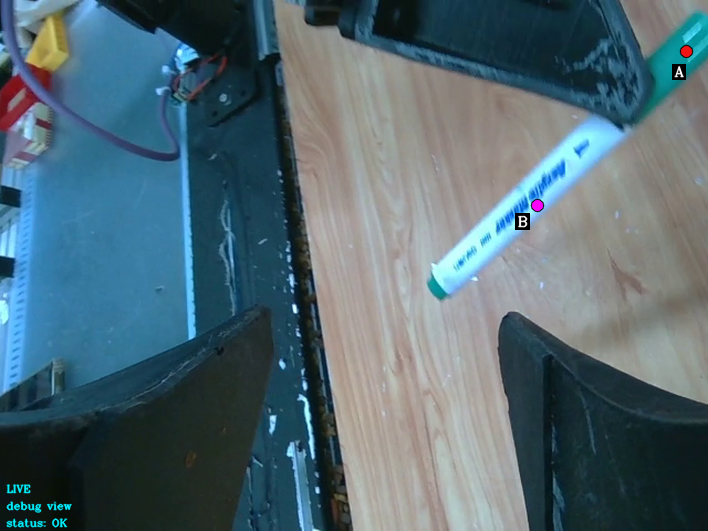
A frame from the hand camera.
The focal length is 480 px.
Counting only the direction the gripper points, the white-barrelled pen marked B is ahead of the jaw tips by 0.030 metres.
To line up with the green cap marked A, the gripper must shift right.
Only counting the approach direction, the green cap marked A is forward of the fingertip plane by 0.041 metres.
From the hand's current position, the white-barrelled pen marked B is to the right.
